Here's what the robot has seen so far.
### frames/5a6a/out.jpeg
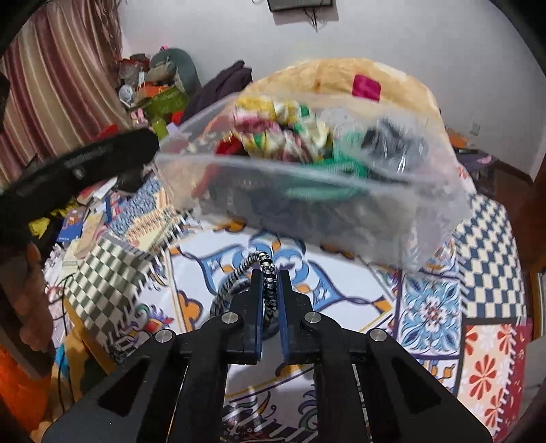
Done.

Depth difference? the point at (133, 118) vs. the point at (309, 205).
Approx. 28.7 inches.

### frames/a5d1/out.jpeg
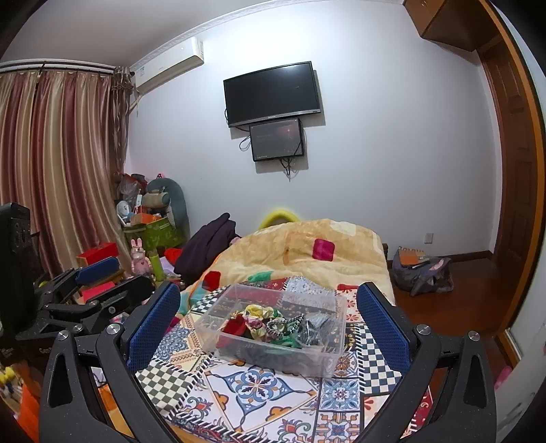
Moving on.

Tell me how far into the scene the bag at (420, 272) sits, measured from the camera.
Approx. 44.0 inches.

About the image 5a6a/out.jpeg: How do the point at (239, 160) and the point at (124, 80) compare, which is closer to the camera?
The point at (239, 160).

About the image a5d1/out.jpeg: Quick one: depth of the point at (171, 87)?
Approx. 65.0 inches.

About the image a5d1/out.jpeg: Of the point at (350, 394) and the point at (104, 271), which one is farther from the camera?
The point at (350, 394).

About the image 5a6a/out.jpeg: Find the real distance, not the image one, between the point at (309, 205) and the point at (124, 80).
Approx. 89.4 inches.

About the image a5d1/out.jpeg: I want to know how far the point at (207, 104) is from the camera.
Approx. 63.4 inches.

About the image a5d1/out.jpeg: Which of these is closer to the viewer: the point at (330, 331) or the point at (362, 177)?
The point at (330, 331).

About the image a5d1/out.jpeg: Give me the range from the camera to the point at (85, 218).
Approx. 55.3 inches.

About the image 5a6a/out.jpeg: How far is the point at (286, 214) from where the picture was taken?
Approx. 6.2 inches.

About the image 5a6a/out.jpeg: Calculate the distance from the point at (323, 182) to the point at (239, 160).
Approx. 2.2 inches.

